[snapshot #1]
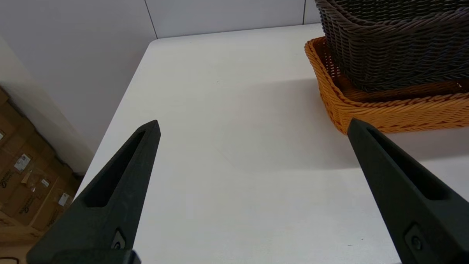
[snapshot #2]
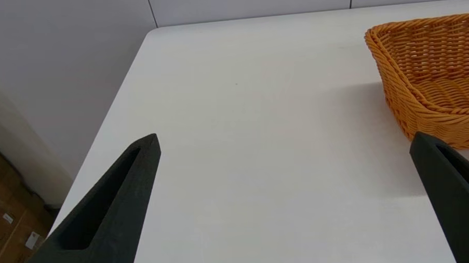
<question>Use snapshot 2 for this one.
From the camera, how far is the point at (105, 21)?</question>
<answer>The point at (105, 21) sits about 67.2 cm away.</answer>
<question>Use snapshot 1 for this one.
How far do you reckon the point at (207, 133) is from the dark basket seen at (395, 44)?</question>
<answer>Close to 28.6 cm.</answer>
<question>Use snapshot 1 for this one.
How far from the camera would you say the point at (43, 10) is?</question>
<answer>Looks like 58.6 cm.</answer>
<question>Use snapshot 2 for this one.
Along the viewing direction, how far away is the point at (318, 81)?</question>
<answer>Roughly 50.3 cm.</answer>
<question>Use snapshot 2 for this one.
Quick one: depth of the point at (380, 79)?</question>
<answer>That's 48.6 cm.</answer>
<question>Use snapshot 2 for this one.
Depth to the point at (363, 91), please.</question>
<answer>I'd say 47.0 cm.</answer>
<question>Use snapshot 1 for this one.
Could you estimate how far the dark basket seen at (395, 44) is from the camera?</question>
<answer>I'd estimate 30.5 cm.</answer>
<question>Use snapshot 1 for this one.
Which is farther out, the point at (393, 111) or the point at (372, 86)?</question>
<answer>Probably the point at (372, 86).</answer>
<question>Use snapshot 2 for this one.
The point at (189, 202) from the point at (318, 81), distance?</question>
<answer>Around 27.2 cm, point to point.</answer>
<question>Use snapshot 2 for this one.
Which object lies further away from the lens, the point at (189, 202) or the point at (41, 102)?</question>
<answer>I think the point at (41, 102).</answer>
